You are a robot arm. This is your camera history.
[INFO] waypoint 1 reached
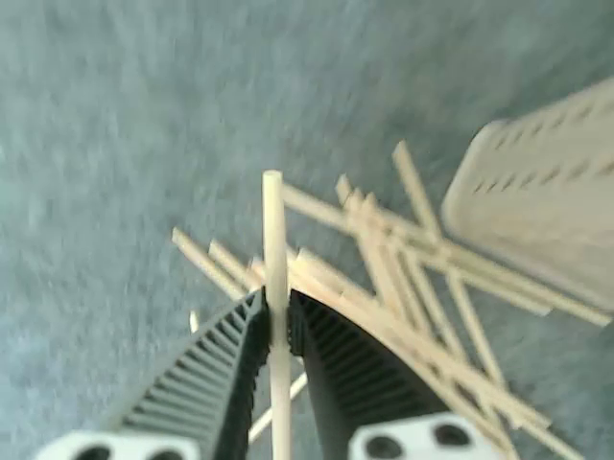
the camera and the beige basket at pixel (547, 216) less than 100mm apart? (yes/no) no
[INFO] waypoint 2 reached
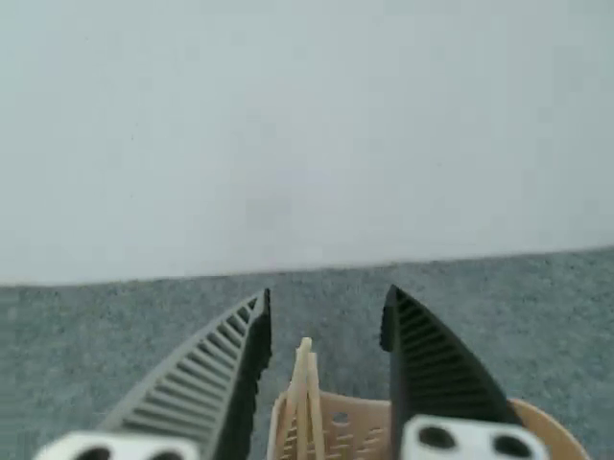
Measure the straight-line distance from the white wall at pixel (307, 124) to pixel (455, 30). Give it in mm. 138
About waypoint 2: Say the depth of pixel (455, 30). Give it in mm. 346
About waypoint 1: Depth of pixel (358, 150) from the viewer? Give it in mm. 264
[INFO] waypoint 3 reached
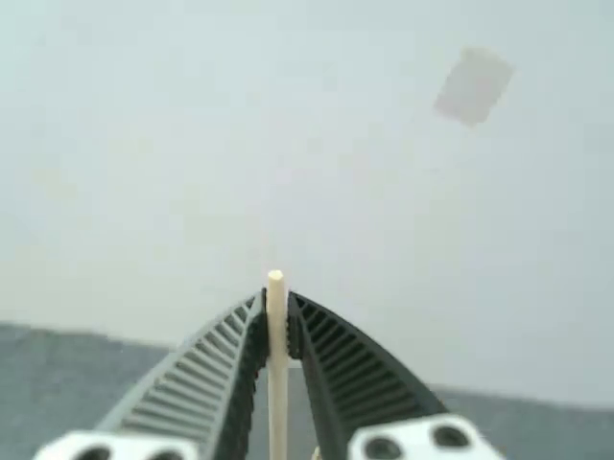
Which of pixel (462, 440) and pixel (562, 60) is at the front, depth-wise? pixel (462, 440)
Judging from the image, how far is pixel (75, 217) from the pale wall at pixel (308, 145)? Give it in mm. 240
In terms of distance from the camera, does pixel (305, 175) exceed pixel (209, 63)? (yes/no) yes
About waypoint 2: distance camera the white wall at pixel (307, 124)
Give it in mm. 370
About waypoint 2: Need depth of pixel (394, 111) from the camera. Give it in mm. 384
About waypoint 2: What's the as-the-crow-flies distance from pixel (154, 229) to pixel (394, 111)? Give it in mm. 245
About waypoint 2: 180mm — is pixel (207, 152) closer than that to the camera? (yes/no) no
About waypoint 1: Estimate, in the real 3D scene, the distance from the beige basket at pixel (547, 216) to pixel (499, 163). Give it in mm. 65
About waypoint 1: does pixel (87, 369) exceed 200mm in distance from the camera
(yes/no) yes
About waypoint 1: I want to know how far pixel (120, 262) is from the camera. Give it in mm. 260
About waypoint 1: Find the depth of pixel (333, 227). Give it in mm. 267
